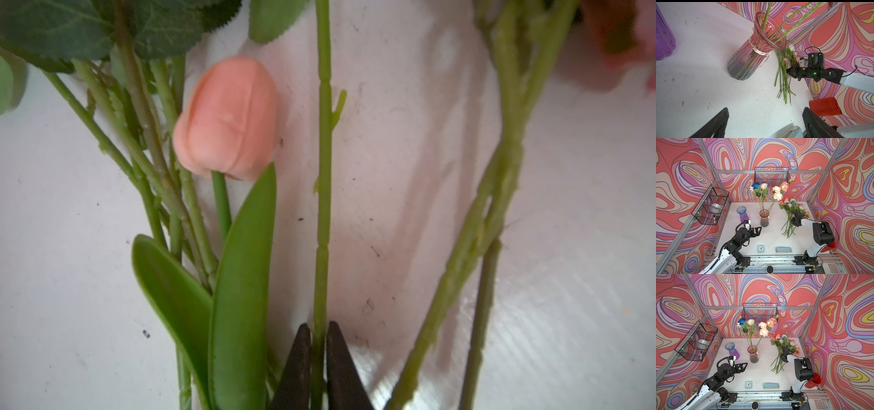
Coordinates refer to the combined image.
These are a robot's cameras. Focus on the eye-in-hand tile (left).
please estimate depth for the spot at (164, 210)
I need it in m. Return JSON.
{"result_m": 0.115}

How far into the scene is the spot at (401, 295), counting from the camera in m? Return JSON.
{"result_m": 0.089}

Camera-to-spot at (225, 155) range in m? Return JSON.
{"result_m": 0.079}

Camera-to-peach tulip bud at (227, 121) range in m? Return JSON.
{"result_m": 0.077}

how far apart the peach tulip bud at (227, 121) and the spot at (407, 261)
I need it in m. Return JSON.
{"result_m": 0.081}

